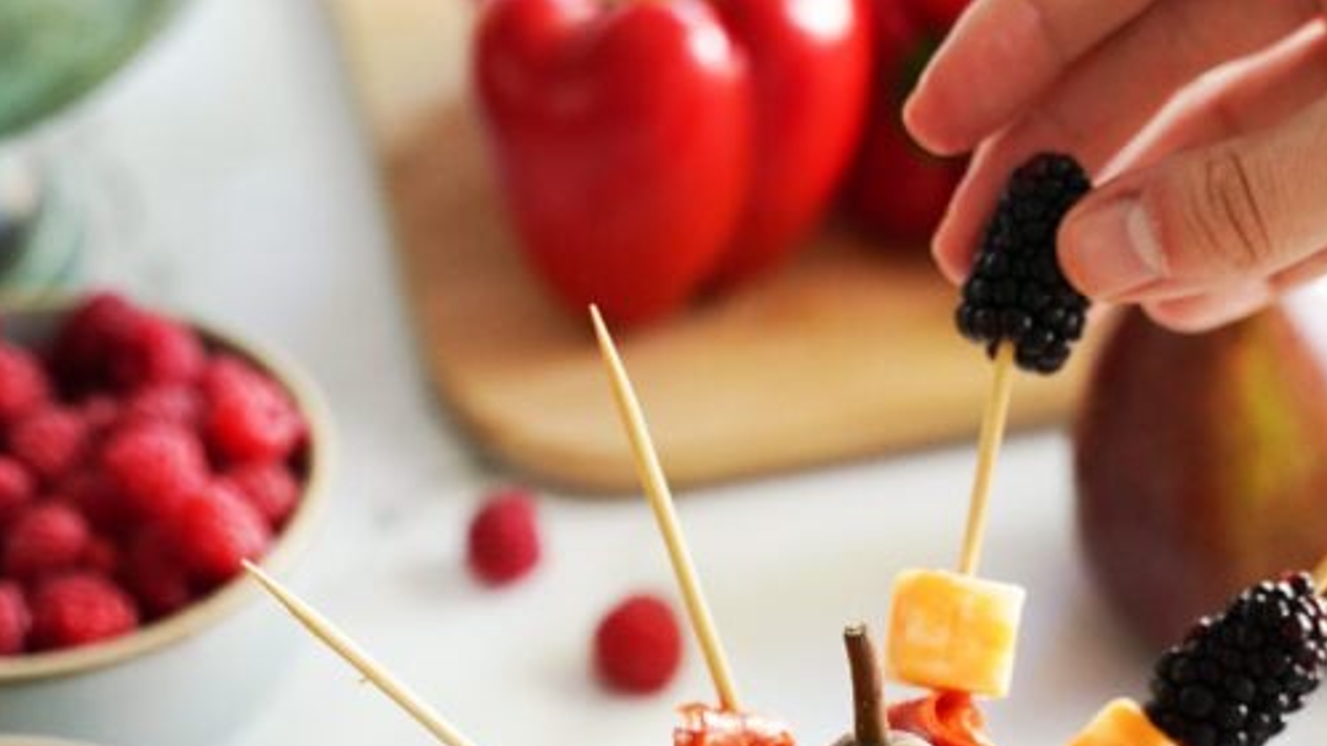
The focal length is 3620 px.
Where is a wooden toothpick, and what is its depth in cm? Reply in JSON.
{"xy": [664, 512], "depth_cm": 47.7}
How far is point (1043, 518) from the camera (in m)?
0.698
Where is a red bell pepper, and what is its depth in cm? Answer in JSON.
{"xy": [656, 35], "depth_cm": 69.7}
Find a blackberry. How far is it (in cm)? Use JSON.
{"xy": [1029, 270], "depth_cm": 52.4}
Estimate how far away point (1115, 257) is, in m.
0.539
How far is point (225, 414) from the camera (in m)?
0.632
